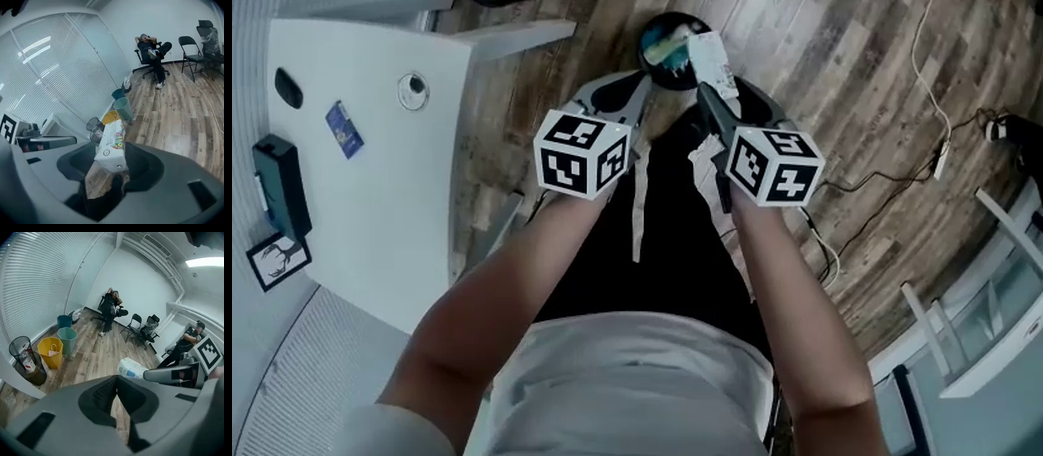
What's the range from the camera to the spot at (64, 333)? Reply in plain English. It's roughly 2.4 ft from the lens.
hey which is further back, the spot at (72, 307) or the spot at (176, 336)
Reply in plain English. I'd go with the spot at (176, 336).
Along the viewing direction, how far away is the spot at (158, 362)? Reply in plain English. Maybe 6.4 ft.
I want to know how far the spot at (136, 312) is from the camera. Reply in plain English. Looks like 7.4 ft.
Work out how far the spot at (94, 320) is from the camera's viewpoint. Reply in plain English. Looks like 6.1 ft.
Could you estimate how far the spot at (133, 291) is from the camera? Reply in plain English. Looks like 6.0 ft.
